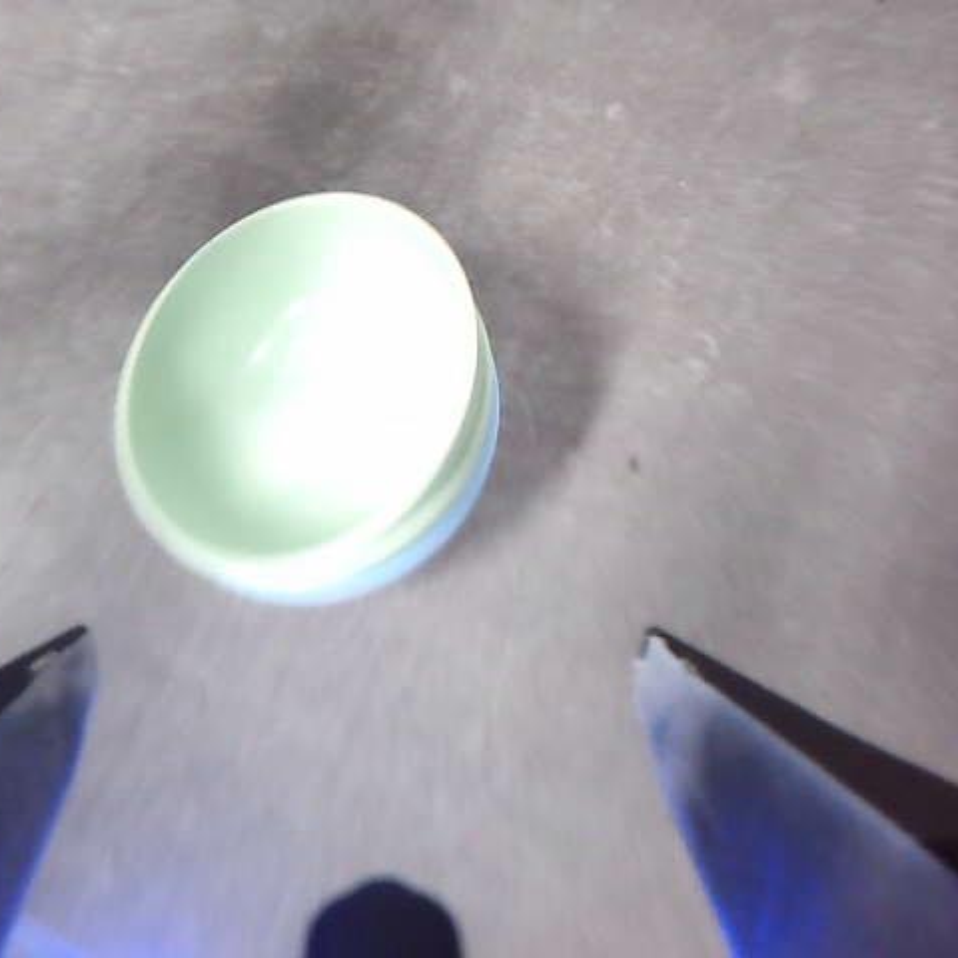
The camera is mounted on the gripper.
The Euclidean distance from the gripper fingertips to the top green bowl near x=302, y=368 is 26.4 centimetres.
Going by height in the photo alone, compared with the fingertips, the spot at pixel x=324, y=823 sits lower.
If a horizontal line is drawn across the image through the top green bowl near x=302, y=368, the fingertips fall below it.
